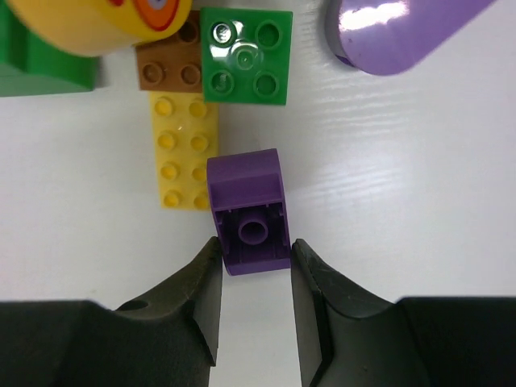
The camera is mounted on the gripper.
Input: In the real world, how wide is the yellow brick at (185, 122)? No need to be exact. Reply in plain English.
Output: Roughly 29 millimeters.
Input: Please estimate the real-world length of the yellow brick at (185, 122), taking its longest visible dimension. No need to be exact. Reply in plain English.
Output: Roughly 57 millimeters at its longest.
Input: Which has the larger depth value, the yellow brick at (185, 122) or the green brick at (244, 42)? Reply in plain English.
Output: The yellow brick is the farther one.
